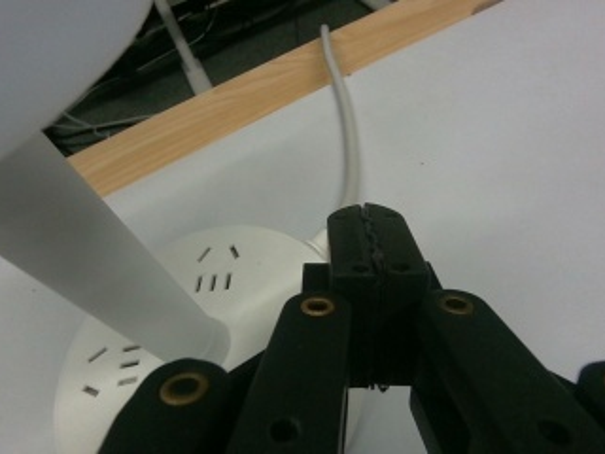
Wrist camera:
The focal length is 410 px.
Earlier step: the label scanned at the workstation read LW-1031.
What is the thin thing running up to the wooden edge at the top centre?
A white cable
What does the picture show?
A closed black gripper reaches over a white tabletop with wood edging, next to a round white base with power sockets, an upright post and a white cable.
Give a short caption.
Black gripper above a round white socket base
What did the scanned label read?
The scanned label read LW-1031.
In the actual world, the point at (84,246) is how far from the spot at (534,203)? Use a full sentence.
From the point at (84,246) to the spot at (534,203) it is 185 mm.
